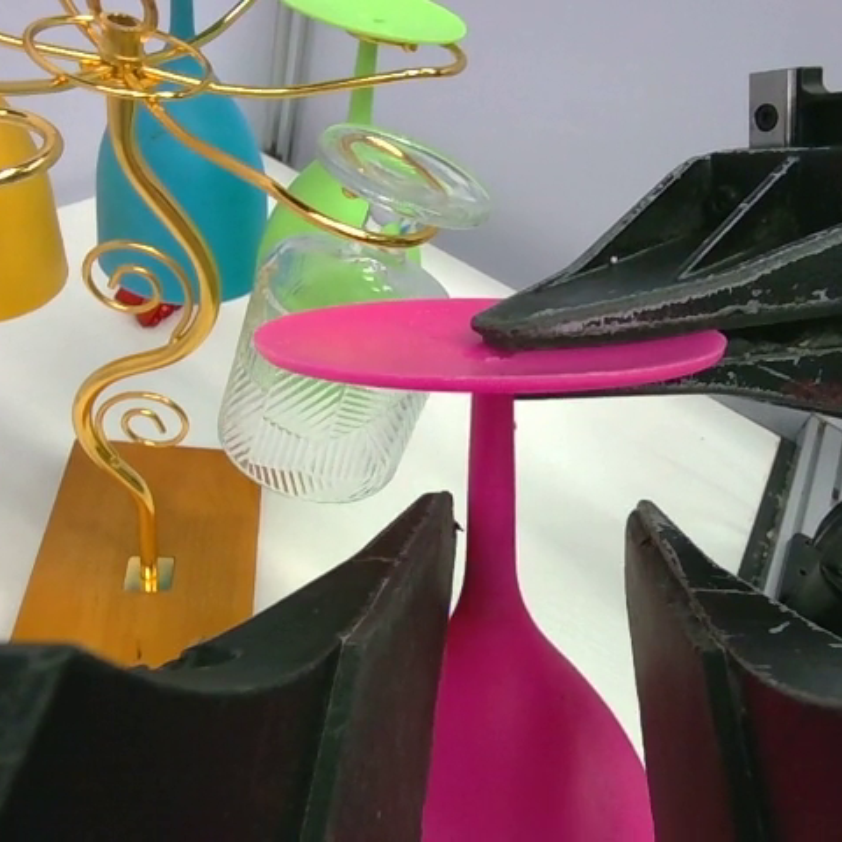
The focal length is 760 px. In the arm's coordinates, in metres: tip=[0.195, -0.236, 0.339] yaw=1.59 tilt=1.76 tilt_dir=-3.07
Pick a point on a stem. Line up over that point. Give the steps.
Stem: pixel (492, 583)
Spot straight below the gripper: (533, 519)
Error right in the image ~ -0.006 m
Error up in the image ~ -0.014 m
Image right, in the arm's axes = (cos(yaw), sin(yaw)) = (cos(1.59), sin(1.59)) = (-0.019, 1.000)
Image up, in the arm's axes = (-sin(yaw), cos(yaw)) = (-1.000, -0.019)
Move = error right * image right + error up * image up = -0.006 * (-0.019, 1.000) + (-0.014) * (-1.000, -0.019) = (0.014, -0.006) m
Target = tip + move = (0.195, -0.236) + (0.014, -0.006) = (0.209, -0.242) m
Distance to move = sqrt(0.014**2 + (-0.006)**2) = 0.015 m
Lined up to begin with (within 0.02 m)? 0.015 < 0.02, so yes
